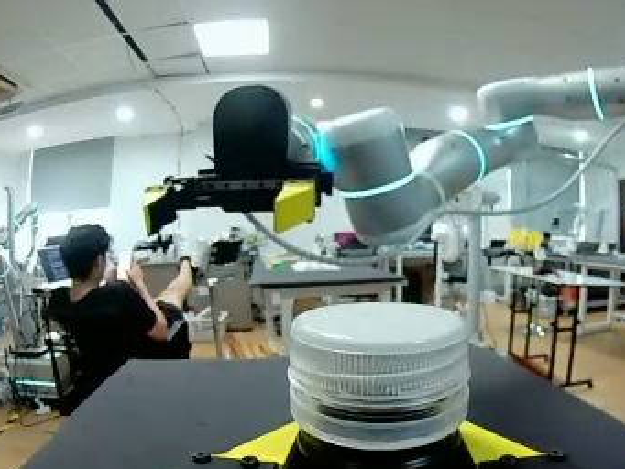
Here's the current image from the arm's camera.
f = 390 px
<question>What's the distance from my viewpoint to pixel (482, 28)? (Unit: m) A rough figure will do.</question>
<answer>Around 2.1m.</answer>
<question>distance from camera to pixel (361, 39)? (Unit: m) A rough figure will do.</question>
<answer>Roughly 2.5m from the viewpoint.</answer>
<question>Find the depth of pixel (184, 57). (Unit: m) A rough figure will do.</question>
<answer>The camera is 2.7m from pixel (184, 57).</answer>
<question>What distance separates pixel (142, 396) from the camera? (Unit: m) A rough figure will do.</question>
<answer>It's roughly 0.5m from the lens.</answer>
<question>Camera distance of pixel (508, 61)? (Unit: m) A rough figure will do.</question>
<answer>Roughly 2.5m from the viewpoint.</answer>
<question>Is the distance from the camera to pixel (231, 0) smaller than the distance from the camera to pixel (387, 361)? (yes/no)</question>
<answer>No.</answer>
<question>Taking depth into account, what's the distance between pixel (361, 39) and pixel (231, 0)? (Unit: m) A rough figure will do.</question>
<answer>I get 1.0m.</answer>
